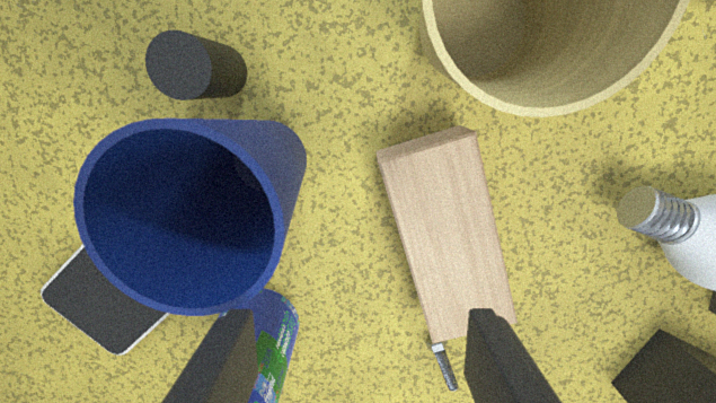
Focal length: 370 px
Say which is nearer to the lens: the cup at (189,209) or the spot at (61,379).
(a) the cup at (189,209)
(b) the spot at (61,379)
a
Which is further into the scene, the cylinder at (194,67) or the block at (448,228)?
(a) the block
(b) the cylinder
a
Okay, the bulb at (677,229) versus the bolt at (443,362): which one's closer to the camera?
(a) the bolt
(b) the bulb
b
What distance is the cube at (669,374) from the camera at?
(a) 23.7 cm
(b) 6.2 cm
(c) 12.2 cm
a
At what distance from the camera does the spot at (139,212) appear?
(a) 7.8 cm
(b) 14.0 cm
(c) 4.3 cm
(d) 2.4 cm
b
